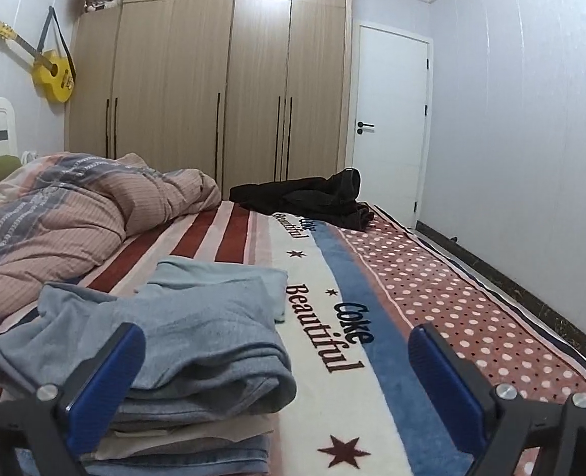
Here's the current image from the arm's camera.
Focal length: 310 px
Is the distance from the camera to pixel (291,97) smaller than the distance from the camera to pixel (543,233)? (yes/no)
no
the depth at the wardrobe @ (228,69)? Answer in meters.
1.9 metres
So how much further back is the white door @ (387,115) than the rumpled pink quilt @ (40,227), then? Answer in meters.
2.2 metres
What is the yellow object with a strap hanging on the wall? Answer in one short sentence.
It is a guitar, or a small guitar-like instrument such as a ukulele.
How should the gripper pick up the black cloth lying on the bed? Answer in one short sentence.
Pinch a raised fold of the cloth and lift it slowly so it doesn't drag the bedding along.
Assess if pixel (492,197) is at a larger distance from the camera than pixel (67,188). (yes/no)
yes
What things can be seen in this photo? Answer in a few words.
Bed, folded clothes, quilt, dark garment, wardrobe, door, yellow guitar, gripper fingers.
